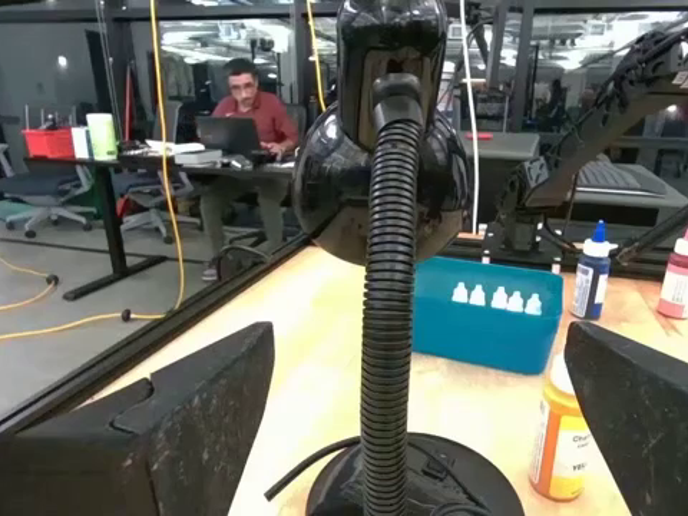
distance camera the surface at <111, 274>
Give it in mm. Roughly 3042 mm
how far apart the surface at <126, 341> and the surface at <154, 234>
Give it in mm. Roughly 3528 mm
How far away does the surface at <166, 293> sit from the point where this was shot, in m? Roughly 2.799 m
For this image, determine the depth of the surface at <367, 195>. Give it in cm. Roughly 27.7 cm
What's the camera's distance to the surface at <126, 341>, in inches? Roughly 18.2 in
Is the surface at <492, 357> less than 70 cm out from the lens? Yes
